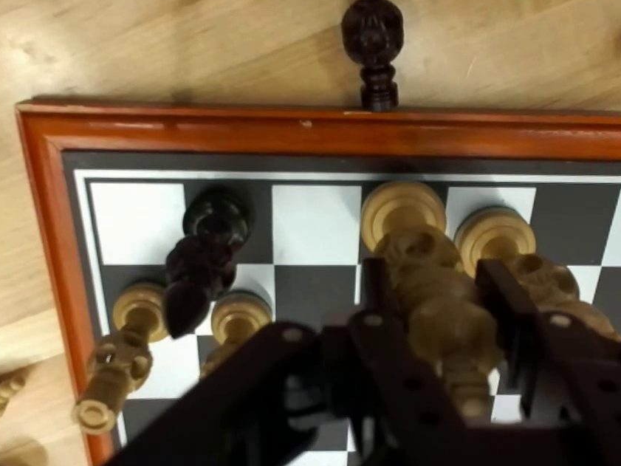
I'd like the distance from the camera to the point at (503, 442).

3.5 inches.

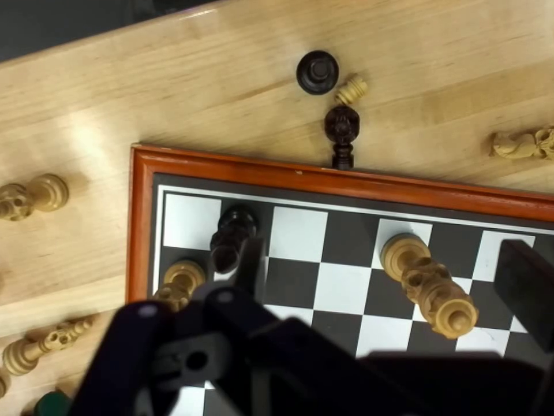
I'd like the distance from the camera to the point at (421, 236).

12.3 inches.

